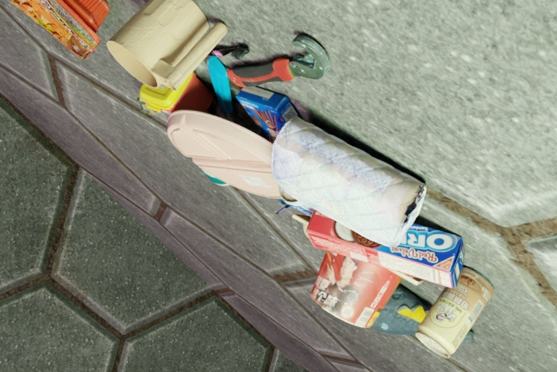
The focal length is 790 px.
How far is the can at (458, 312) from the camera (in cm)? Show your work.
Edges: (479, 273), (429, 350)
Physical size across the line of sight ≈ 12.6 cm
Size in the image = sqrt((479 - 429)^2 + (350 - 273)^2) = 92 px
Depth = focal length * physical size / size in the image = 790 * 12.6 / 92 = 108.2 cm
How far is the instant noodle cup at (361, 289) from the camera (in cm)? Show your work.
Edges: (317, 275), (388, 302)
Physical size across the line of sight ≈ 12.0 cm
Size in the image = sqrt((388 - 317)^2 + (302 - 275)^2) = 76 px
Depth = focal length * physical size / size in the image = 790 * 12.0 / 76 = 124.7 cm
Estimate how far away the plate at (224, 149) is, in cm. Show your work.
Edges: (170, 114), (281, 197)
Physical size across the line of sight ≈ 20.8 cm
Size in the image = sqrt((281 - 170)^2 + (197 - 114)^2) = 139 px
Depth = focal length * physical size / size in the image = 790 * 20.8 / 139 = 118.2 cm
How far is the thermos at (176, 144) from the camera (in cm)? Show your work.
Edges: (185, 110), (214, 184)
Physical size across the line of sight ≈ 13.5 cm
Size in the image = sqrt((214 - 185)^2 + (184 - 110)^2) = 79 px
Depth = focal length * physical size / size in the image = 790 * 13.5 / 79 = 135.0 cm
